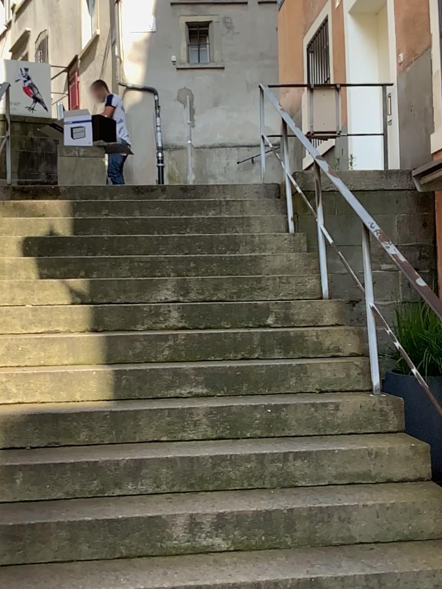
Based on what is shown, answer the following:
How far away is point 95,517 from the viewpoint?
3.14 m

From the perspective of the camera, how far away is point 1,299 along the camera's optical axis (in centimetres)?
475

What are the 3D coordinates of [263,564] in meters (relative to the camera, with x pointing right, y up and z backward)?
(0.16, -1.03, -2.94)

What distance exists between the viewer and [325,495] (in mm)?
3327

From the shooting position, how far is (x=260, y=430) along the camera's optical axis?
3.68 m

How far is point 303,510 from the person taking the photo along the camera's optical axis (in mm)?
3239

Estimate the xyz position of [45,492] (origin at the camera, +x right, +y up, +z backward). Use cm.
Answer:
(-75, -84, -328)

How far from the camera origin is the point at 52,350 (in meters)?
4.23

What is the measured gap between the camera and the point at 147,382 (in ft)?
13.0

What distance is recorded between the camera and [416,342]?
476 cm

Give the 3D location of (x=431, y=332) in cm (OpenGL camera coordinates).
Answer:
(129, -23, -477)

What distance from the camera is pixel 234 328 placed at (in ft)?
15.1
